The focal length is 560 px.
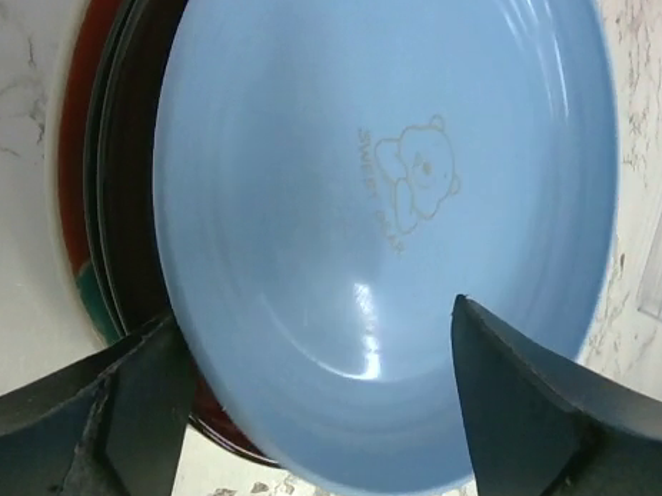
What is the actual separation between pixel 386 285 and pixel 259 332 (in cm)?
5.5

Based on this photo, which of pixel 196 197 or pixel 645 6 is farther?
pixel 645 6

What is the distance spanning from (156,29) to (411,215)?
104mm

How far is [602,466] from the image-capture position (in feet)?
0.22

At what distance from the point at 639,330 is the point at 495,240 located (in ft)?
1.16

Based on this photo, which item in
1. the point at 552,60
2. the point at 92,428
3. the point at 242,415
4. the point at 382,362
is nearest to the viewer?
the point at 92,428

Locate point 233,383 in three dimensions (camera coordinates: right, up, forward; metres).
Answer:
(-0.023, -0.032, 0.134)

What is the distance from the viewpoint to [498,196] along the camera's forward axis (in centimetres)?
22.1

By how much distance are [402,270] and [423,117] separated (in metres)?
0.05

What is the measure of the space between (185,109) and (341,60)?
0.06 m

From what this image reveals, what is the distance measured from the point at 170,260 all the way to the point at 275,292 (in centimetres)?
4.6

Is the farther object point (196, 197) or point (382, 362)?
point (382, 362)

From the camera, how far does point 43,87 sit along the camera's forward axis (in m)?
0.16

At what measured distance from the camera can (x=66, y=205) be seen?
0.465 ft

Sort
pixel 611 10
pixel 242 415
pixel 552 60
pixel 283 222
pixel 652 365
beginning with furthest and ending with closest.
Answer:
pixel 652 365
pixel 611 10
pixel 552 60
pixel 283 222
pixel 242 415

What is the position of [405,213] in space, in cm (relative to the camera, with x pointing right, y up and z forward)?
(2.6, 1.2, 19.3)

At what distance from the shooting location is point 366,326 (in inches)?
7.32

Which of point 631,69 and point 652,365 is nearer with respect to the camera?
point 631,69

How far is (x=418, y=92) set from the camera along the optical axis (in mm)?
186

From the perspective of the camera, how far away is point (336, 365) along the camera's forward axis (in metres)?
0.18

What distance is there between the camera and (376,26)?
0.17 metres

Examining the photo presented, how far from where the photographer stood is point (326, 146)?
16.6cm

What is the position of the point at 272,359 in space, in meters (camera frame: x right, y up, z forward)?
(-0.016, -0.031, 0.156)
